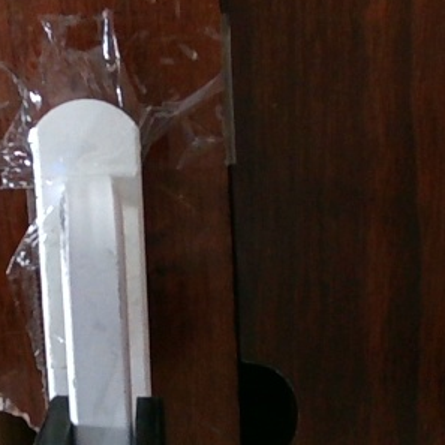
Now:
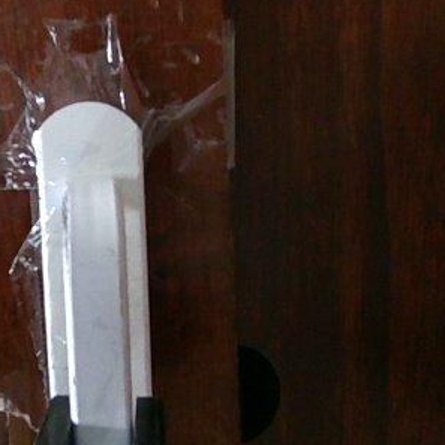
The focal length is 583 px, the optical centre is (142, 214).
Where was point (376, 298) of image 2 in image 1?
[404, 309]
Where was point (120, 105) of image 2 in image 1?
[117, 102]
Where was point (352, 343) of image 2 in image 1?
[377, 359]
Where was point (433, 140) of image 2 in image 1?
out of view
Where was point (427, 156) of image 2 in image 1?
out of view
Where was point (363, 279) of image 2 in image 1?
[390, 288]
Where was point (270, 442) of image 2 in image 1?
out of view
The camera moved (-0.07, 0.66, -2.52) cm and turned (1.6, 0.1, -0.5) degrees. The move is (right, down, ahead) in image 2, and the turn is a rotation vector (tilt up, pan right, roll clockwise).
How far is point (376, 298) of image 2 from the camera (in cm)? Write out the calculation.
Same point in image 1: (404, 309)
Lens distortion: small
Corrected for the turn = (404, 309) rotated by (-1.6, -0.1, 0.5) degrees = (403, 328)
Shift in y = 328 - 298 = 30 px
Pixels from centre = 328 - 214 = 114 px
Depth = (focal length * move down - pixels from centre * move ahead) / shift = (583 * 0.66 - 114 * (-2.52)) / 30 = (384.78 - (-287.28)) / 30 = 672.06 / 30 = 22.4 cm
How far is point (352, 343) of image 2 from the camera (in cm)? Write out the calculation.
Same point in image 1: (377, 359)
Lens distortion: small
Corrected for the turn = (377, 359) rotated by (-1.6, -0.1, 0.5) degrees = (376, 378)
Shift in y = 378 - 343 = 35 px
Pixels from centre = 378 - 214 = 164 px
Depth = (focal length * move down - pixels from centre * move ahead) / shift = (583 * 0.66 - 164 * (-2.52)) / 35 = (384.78 - (-413.28)) / 35 = 798.06 / 35 = 22.8 cm
